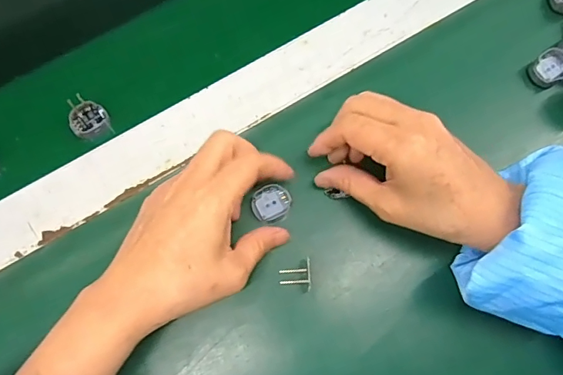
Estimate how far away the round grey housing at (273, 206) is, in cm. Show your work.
Edge pixels: (250, 201), (292, 201)
Real size ≈ 3.1 cm
Size in the image = 292 − 250 = 42 px
Focal length ≈ 450 px
Distance from the camera = focal length × real size / size in the image = 450 × 3.1 / 42 = 33.2 cm
